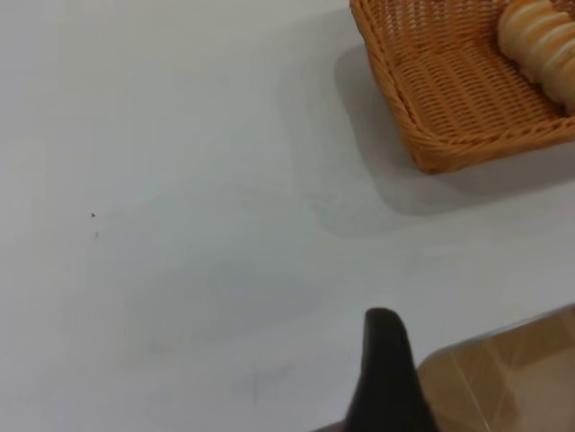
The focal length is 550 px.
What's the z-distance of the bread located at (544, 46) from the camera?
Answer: 0.499 metres
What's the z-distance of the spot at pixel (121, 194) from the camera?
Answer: 0.495 metres
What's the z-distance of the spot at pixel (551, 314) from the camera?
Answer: 0.440 metres
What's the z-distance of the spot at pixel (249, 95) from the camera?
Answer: 0.546 metres
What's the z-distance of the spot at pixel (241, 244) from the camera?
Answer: 0.471 metres
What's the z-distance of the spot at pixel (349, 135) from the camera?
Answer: 0.522 metres
